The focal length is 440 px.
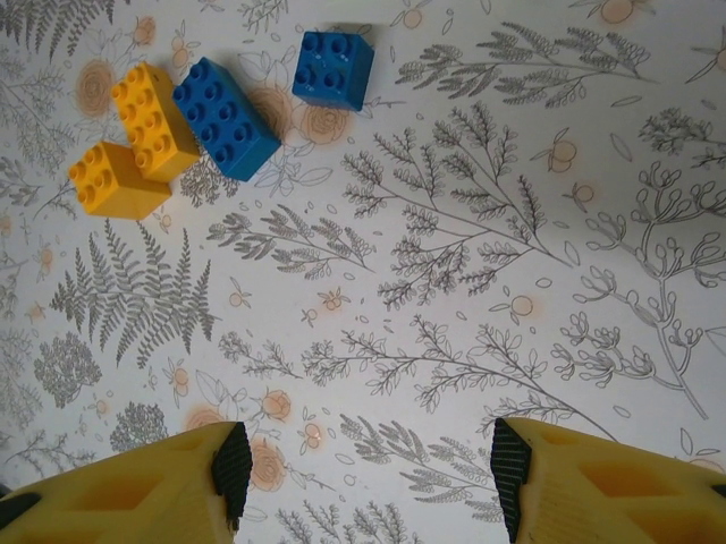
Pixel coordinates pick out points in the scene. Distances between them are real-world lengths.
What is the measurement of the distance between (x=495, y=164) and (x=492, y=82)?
0.038 m

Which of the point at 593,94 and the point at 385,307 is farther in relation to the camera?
the point at 385,307

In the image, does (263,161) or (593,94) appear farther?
(263,161)

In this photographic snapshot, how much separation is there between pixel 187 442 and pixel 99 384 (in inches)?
11.15

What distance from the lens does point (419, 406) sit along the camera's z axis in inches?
8.62

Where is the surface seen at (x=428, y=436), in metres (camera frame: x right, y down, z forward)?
(0.030, 0.081, 0.217)

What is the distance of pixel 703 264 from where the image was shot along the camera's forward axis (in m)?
0.172

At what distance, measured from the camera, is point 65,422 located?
32.7 centimetres

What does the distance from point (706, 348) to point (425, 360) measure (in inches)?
4.51

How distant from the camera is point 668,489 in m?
0.063

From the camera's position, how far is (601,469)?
71 millimetres

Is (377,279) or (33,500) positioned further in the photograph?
(377,279)

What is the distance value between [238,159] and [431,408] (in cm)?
16.3

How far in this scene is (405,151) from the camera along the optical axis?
21.9cm

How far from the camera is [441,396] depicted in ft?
0.703

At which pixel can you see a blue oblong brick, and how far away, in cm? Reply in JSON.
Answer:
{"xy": [229, 117], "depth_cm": 23.3}

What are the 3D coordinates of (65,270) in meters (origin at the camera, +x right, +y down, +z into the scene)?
(-0.223, -0.001, 0.324)

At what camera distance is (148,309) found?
291mm

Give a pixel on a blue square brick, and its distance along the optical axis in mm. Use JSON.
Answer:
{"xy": [332, 68], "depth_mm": 213}
